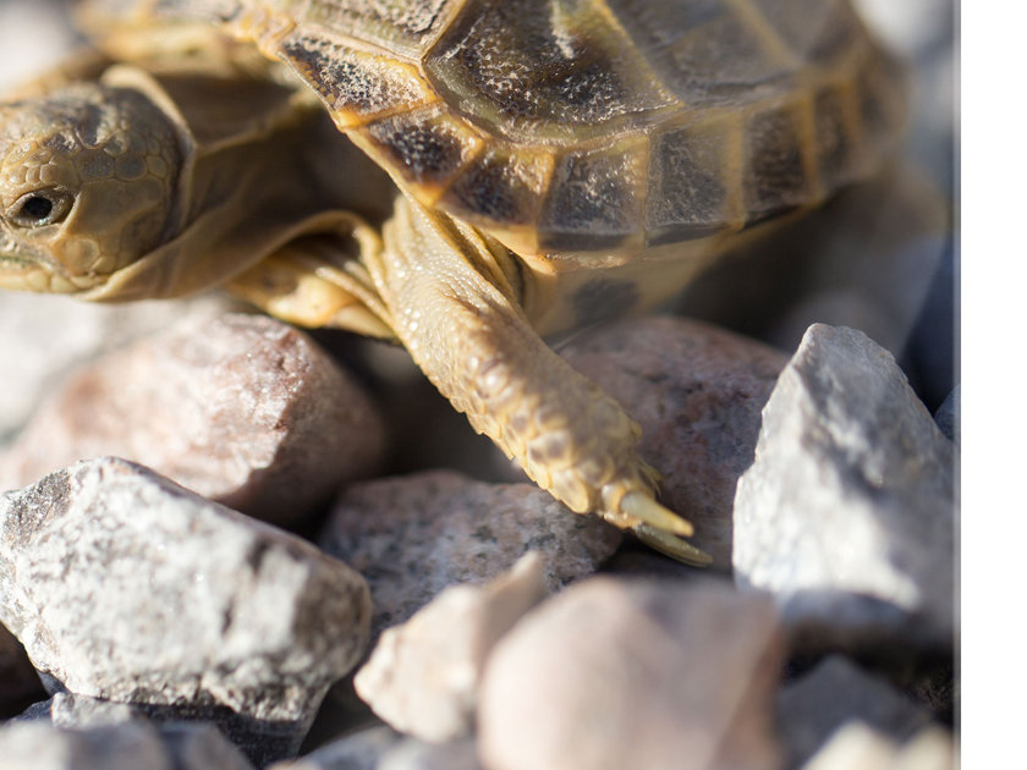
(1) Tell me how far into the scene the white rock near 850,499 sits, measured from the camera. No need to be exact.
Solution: About 7 centimetres.
